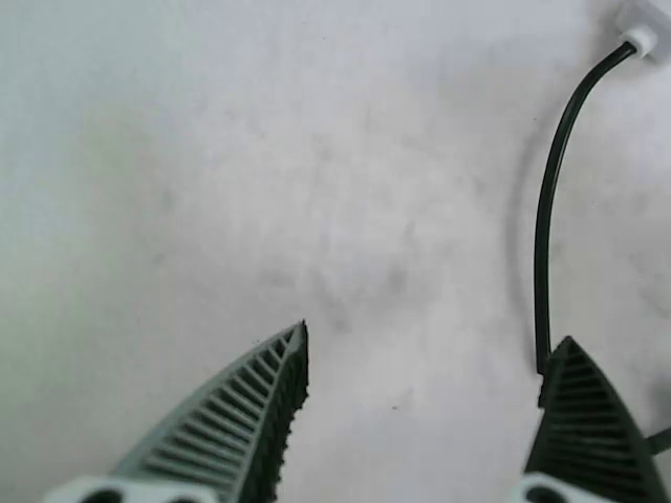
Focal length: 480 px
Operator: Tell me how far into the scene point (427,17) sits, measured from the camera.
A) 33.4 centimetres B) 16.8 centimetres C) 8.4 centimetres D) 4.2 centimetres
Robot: B) 16.8 centimetres
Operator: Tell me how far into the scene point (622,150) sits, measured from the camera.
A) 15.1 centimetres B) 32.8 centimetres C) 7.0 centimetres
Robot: A) 15.1 centimetres
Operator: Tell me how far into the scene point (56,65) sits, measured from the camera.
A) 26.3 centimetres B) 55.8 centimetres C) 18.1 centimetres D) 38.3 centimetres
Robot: C) 18.1 centimetres
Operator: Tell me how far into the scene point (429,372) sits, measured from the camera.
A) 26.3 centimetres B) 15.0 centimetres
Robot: B) 15.0 centimetres
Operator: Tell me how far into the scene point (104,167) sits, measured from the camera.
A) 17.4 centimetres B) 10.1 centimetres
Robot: A) 17.4 centimetres
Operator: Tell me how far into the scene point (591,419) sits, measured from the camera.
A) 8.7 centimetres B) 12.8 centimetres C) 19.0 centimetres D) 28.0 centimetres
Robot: A) 8.7 centimetres
